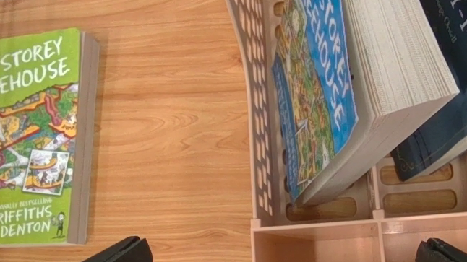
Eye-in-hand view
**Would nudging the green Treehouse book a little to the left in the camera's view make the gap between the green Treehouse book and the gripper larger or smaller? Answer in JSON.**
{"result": "larger"}

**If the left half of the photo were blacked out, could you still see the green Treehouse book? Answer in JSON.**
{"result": "no"}

